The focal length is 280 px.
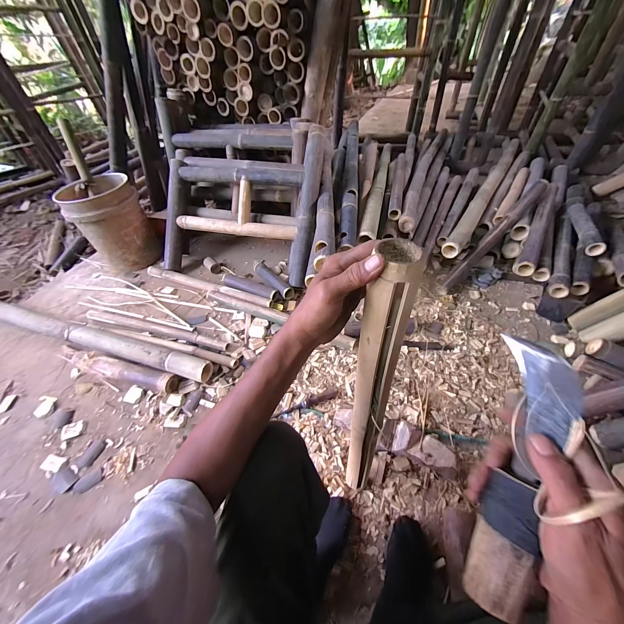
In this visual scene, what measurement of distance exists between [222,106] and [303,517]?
1722 mm

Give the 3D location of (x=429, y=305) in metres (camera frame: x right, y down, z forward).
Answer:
(0.466, -0.028, 1.108)

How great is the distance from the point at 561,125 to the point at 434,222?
169.7 cm

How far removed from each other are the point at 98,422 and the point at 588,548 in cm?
106.4

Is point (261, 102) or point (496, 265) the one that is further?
point (261, 102)

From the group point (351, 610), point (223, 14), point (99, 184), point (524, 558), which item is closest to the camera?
point (524, 558)

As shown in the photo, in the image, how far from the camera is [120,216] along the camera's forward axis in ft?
3.967

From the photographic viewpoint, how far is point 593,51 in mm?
1516

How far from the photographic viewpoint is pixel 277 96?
1328mm

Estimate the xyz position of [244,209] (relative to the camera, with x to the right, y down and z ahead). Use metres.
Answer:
(-0.287, -0.438, 1.194)

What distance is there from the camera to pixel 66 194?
116.0 cm

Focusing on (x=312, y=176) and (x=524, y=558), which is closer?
(x=524, y=558)

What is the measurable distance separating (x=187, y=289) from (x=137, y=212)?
0.429 m

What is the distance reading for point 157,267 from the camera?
1.308 meters

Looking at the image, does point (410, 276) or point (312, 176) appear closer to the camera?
point (410, 276)

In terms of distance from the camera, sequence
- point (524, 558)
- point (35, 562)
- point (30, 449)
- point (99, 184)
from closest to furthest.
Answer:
point (524, 558)
point (35, 562)
point (30, 449)
point (99, 184)

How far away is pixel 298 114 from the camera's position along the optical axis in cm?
132.8

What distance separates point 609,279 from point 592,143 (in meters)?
1.169

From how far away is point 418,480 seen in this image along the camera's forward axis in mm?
705

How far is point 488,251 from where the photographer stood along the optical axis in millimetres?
1185

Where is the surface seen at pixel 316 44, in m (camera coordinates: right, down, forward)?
(0.019, -1.091, 1.141)

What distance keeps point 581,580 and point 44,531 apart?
3.404ft

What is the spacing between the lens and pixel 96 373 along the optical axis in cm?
91.0
